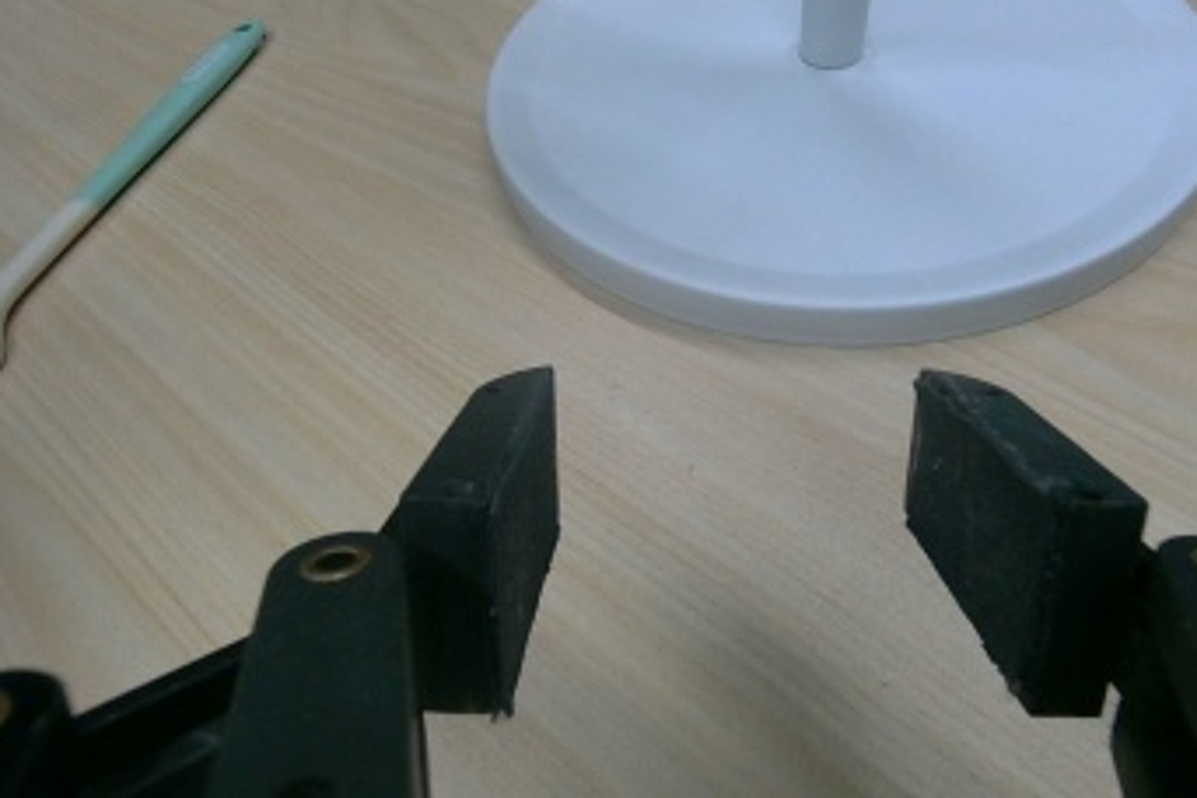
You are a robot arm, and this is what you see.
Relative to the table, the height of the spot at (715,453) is 0 mm.
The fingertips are 44 mm off the table.
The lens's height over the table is 138 mm.
